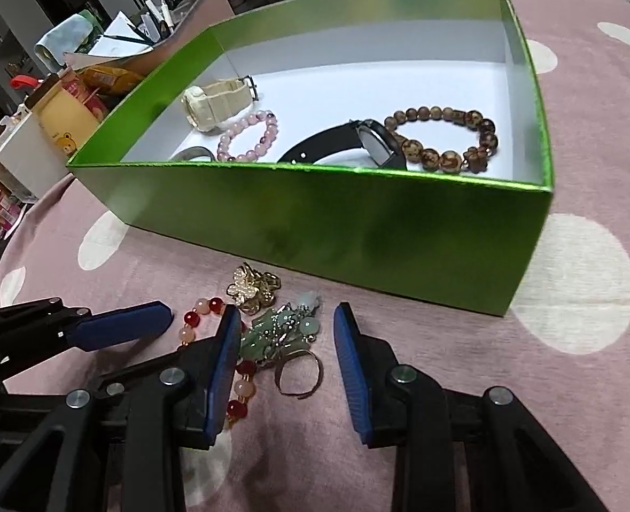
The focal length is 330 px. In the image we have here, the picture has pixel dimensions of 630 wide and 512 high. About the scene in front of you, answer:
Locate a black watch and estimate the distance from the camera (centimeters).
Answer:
(348,145), 18.0 centimeters

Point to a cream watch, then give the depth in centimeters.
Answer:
(215, 98), 23.4 centimeters

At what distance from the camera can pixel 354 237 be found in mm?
107

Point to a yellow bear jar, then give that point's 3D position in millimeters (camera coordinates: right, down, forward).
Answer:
(67, 117), at (-326, -177, 314)

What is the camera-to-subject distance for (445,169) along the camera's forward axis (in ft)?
0.510

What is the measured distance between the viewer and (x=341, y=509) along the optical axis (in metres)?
0.096

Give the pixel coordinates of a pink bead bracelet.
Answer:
(249, 136)

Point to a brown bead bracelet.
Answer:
[446, 139]

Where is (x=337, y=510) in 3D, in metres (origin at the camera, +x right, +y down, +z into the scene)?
(0.011, 0.096, 0.097)

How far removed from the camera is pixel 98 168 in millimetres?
152

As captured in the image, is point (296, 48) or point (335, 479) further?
point (296, 48)

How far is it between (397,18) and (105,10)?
10.809 ft

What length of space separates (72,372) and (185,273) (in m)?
0.116

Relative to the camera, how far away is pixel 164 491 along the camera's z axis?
1.73 inches

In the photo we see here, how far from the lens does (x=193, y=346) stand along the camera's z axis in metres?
0.095

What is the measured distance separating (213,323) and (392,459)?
4.23 inches

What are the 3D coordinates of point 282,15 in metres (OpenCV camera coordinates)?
(-0.025, -0.207, 0.229)

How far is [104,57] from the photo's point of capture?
1.112 ft

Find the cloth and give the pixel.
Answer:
(588, 363)

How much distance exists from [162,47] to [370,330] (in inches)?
18.66

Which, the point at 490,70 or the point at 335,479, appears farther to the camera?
the point at 490,70

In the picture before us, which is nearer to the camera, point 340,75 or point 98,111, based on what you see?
point 340,75

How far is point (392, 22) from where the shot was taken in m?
0.202
